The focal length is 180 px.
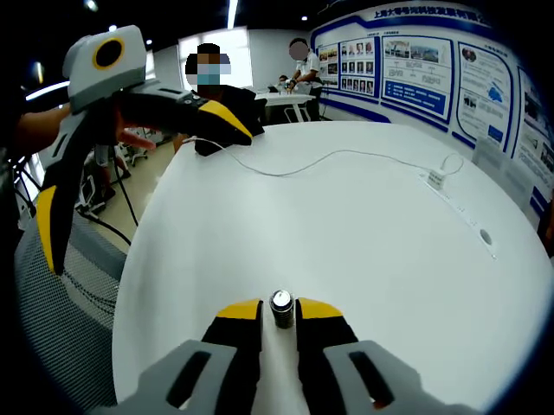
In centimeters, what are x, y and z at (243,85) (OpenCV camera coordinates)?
(-85.6, -304.1, 345.8)

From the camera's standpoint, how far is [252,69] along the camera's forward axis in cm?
324.3

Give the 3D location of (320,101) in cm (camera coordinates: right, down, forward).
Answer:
(95.8, -266.6, 365.4)

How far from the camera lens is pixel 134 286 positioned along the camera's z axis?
162 millimetres

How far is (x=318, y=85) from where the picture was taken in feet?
6.589

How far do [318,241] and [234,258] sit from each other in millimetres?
100

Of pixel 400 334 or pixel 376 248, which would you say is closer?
pixel 400 334

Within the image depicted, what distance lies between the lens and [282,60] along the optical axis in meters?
3.210

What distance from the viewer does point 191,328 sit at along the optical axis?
134mm

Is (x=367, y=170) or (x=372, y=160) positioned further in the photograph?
(x=372, y=160)

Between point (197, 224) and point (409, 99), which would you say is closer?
point (197, 224)

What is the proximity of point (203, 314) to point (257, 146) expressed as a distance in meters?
0.423

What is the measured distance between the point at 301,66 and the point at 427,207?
273.5cm

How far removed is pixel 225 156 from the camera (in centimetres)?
43.2

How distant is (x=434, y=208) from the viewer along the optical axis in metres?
0.239

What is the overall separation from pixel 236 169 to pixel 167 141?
185.36 inches

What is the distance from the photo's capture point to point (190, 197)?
29.9cm

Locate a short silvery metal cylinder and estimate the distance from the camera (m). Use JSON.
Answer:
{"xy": [282, 308], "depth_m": 0.103}
